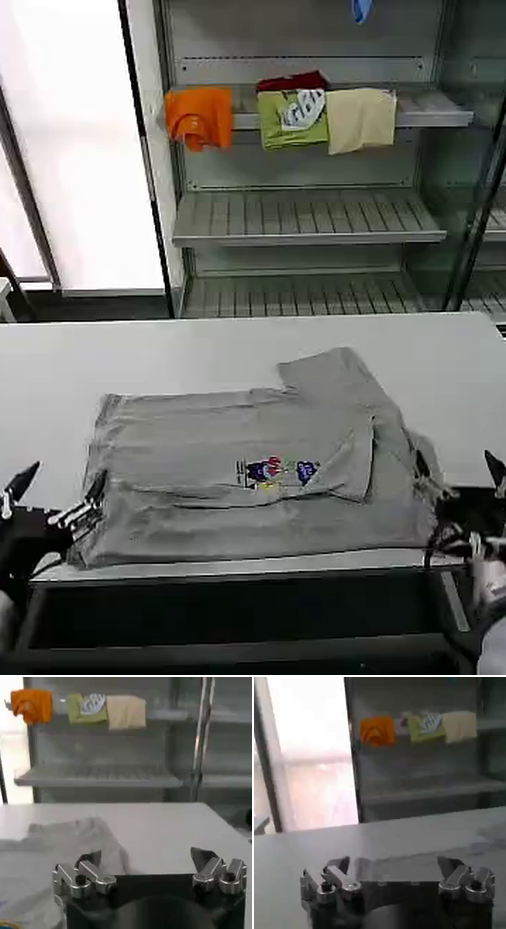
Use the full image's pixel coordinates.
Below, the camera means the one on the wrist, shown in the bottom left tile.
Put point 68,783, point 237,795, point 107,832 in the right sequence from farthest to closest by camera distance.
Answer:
point 237,795 → point 68,783 → point 107,832

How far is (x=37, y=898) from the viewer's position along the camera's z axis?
1.123 ft

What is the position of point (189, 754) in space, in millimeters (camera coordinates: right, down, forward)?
(435, -331, 1514)

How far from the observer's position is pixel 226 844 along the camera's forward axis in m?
0.497

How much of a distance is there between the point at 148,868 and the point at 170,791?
122.3cm

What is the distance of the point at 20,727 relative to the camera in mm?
1674

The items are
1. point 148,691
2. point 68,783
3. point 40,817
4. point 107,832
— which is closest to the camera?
point 107,832

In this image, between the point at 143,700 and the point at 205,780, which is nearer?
the point at 143,700

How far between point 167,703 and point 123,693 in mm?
296

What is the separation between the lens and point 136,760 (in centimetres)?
160.2

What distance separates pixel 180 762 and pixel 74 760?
0.724 m

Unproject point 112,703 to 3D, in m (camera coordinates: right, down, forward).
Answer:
(-0.064, -0.489, 1.129)

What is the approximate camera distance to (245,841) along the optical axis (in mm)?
511

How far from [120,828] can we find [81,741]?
1.116 metres

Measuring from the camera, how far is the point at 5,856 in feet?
1.460

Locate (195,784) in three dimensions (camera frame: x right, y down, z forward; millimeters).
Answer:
(367, -99, 1174)

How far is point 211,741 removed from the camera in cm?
157.5

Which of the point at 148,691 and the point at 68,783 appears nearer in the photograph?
the point at 68,783

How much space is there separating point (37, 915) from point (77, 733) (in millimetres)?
1366

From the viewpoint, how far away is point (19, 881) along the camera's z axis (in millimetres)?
378

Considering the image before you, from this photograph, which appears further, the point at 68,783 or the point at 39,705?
the point at 68,783

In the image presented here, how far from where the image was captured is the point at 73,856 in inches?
17.62

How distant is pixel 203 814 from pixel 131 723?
69.0cm
